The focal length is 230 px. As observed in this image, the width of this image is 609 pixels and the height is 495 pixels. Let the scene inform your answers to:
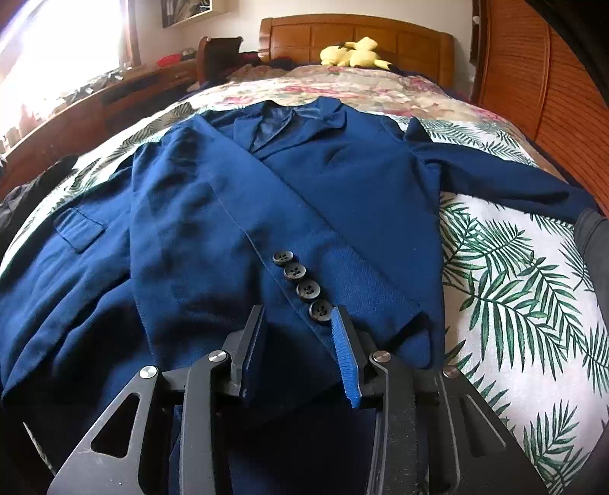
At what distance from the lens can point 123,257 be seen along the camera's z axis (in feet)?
0.467

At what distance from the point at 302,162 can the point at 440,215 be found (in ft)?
0.548

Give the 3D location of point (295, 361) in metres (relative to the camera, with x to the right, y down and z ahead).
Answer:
(-0.001, 0.052, 0.104)

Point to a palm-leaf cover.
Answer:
(513, 274)

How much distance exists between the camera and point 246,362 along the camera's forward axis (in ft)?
0.249

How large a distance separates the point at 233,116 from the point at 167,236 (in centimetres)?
40.3

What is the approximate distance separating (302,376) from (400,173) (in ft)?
0.697

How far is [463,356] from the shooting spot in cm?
11.0

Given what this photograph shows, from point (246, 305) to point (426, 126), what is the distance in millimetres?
522

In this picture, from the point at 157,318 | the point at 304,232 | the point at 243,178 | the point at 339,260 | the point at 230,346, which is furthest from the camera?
the point at 243,178

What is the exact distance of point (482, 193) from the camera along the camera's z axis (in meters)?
0.213

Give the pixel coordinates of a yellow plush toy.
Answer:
(353, 53)

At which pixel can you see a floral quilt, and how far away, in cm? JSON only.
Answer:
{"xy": [342, 88], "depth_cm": 82.5}

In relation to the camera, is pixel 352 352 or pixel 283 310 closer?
pixel 352 352

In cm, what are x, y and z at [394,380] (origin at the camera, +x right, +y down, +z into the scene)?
(3.1, 4.1, 6.3)

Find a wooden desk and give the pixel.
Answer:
[95, 102]

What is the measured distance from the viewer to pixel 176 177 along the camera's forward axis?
0.755 ft

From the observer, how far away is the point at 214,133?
1.142 ft

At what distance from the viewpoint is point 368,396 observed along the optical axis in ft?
0.205

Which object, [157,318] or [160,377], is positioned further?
[157,318]

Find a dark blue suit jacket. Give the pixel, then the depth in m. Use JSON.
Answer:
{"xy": [342, 178], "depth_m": 0.224}

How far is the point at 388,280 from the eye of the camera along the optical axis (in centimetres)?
13.9

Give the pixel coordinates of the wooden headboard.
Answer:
(357, 30)
